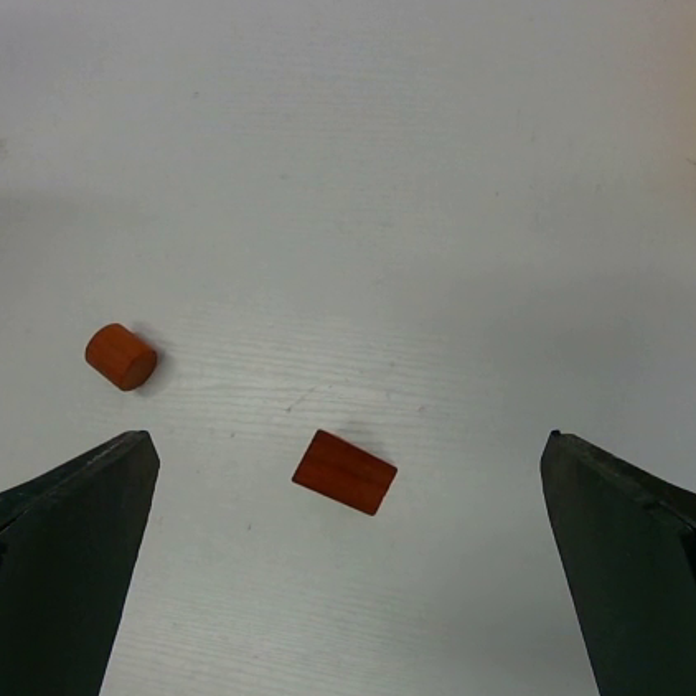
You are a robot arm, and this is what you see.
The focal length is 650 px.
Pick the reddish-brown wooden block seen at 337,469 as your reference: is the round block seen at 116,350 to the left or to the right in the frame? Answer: left
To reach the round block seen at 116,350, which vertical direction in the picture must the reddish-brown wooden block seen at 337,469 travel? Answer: up
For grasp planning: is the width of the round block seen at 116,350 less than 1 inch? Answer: no
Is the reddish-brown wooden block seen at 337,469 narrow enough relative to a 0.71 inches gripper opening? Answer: no
